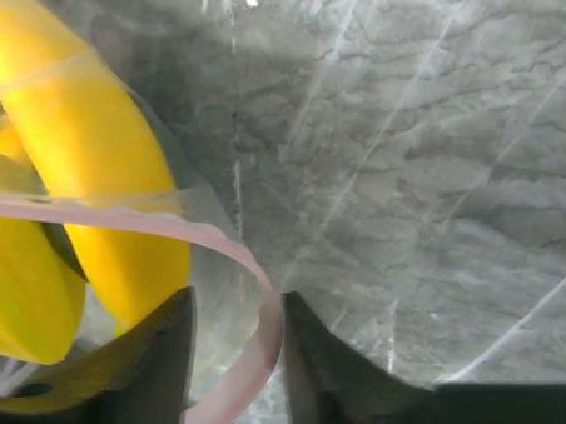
Range to the pink zipper @ 157,215 (inches)?

I'd estimate 6.1 in.

From this vantage point, how far off is the banana @ 82,143 (inches)?

5.9 in.

camera to the surface at 549,28 longer than camera to the surface at 153,166? Yes or no?

No.

